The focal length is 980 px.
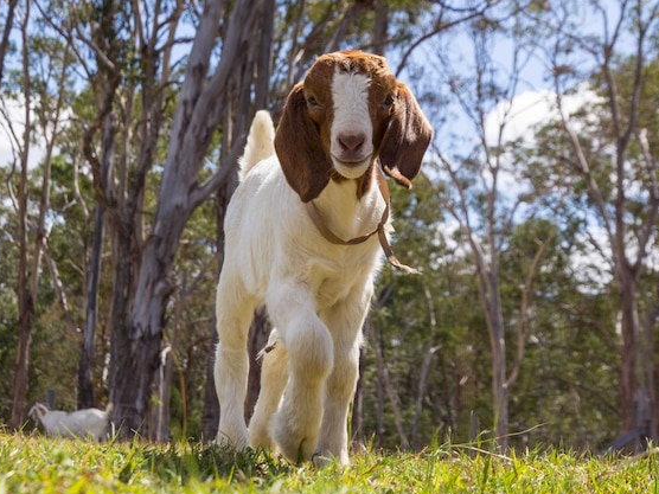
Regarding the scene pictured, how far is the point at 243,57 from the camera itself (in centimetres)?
1387

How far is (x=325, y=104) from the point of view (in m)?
4.35

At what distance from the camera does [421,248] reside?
30.0 metres

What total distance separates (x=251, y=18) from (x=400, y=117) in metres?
8.74

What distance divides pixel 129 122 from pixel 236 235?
53.1 ft

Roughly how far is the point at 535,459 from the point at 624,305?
1708 cm

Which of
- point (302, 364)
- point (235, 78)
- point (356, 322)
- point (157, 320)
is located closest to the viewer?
point (302, 364)

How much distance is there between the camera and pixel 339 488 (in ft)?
10.1

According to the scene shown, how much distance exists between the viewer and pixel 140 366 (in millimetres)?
12057

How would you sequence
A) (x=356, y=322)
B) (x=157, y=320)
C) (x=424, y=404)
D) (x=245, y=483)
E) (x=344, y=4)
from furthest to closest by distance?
(x=424, y=404)
(x=344, y=4)
(x=157, y=320)
(x=356, y=322)
(x=245, y=483)

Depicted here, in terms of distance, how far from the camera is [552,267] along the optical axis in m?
32.1

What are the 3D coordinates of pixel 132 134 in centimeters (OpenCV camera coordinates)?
(-488, -278, 2422)

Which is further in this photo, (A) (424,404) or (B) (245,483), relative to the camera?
(A) (424,404)

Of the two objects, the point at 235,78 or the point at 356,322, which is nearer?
the point at 356,322

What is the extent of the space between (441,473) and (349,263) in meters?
1.18

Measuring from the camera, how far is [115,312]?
53.3 feet

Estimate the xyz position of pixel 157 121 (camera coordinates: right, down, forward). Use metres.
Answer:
(-2.89, -2.11, 16.42)

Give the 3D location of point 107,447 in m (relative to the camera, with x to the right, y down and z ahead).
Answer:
(-0.97, 0.87, 4.27)

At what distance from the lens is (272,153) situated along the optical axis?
22.0ft

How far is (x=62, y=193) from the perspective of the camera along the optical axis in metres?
30.7

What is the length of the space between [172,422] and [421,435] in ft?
33.6

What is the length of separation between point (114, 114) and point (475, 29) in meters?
8.80

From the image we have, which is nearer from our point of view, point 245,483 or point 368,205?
point 245,483
